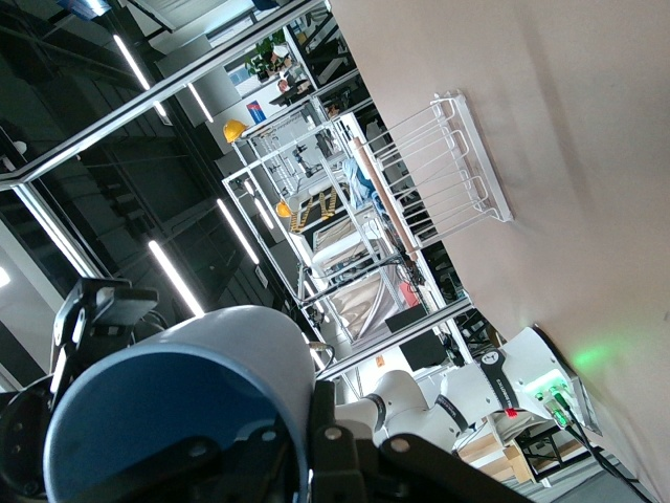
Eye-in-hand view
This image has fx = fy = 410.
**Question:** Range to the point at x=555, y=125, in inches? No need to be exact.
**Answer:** about 18 in

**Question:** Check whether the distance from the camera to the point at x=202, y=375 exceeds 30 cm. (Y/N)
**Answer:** N

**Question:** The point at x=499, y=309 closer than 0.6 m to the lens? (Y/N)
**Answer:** N

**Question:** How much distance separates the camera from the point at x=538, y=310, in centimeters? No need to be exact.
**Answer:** about 81 cm

